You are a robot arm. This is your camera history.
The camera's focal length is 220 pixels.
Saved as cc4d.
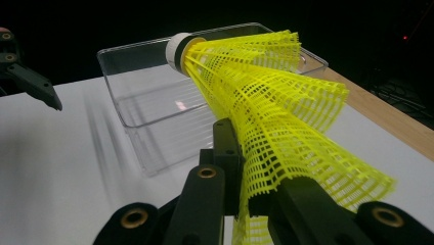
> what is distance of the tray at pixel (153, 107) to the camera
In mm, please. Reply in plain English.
The camera is 321 mm from the tray at pixel (153, 107).
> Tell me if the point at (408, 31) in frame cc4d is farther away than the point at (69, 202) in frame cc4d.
Yep.
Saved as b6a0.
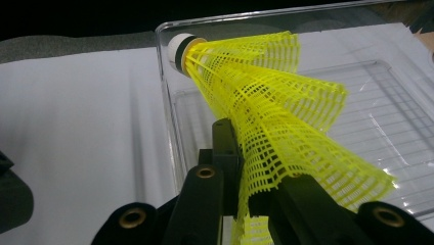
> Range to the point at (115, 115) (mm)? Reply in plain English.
Roughly 205 mm from the viewpoint.
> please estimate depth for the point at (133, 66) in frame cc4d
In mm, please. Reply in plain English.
The depth is 315 mm.
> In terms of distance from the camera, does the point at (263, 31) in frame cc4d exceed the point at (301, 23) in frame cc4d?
Nope.
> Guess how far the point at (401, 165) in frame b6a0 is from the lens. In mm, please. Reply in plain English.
Close to 192 mm.
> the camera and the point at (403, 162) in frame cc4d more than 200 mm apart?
Yep.
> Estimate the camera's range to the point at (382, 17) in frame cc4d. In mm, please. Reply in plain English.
Estimated at 1125 mm.
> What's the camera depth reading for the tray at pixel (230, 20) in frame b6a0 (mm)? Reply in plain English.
Somewhere near 166 mm.
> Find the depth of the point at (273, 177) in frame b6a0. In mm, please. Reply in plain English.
The point at (273, 177) in frame b6a0 sits about 71 mm away.
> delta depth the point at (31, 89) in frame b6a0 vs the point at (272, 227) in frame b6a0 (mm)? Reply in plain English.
My estimate is 144 mm.
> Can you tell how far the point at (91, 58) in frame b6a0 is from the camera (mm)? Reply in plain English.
Roughly 240 mm.
